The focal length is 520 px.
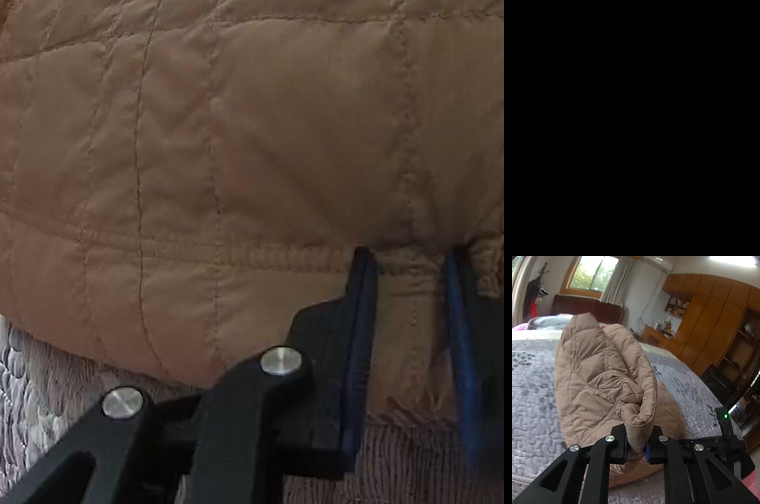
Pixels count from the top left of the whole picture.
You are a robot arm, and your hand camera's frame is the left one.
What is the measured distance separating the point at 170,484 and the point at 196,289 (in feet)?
0.232

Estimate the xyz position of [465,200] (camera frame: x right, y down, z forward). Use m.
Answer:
(0.047, -0.011, 0.107)

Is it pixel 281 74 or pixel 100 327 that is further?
pixel 100 327

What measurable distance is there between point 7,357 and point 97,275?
0.135 meters

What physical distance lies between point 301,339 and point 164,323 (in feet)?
0.213

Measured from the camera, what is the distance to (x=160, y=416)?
0.279 ft

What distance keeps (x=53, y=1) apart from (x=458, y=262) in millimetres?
184

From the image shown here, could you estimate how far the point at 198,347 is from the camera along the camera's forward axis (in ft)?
0.473

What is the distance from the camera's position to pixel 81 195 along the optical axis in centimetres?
16.7

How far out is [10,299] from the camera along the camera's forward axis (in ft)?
0.668

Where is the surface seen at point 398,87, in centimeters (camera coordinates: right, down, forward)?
(3.3, -3.7, 11.0)

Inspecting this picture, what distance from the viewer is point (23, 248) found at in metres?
0.191

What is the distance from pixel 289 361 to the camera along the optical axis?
0.086 meters

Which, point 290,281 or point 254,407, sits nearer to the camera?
point 254,407

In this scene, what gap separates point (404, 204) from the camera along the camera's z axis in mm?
114

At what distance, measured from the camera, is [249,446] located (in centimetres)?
7.2

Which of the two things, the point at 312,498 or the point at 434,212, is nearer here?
the point at 434,212
